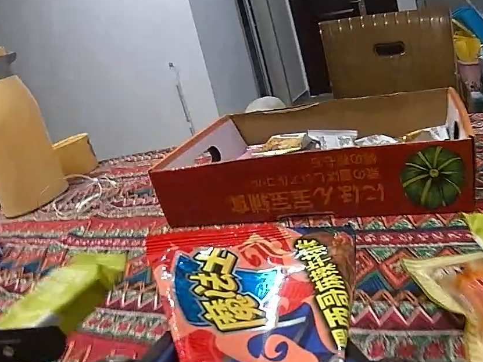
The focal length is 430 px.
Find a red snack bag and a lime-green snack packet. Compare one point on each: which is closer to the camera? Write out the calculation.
Red snack bag: pixel (258, 298), depth ≈ 12.2 cm
Lime-green snack packet: pixel (61, 301), depth ≈ 21.0 cm
Compare the depths: 12.2 < 21.0
Closer to the camera: red snack bag
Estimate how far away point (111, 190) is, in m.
0.679
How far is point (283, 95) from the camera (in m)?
4.249
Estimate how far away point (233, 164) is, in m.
0.410
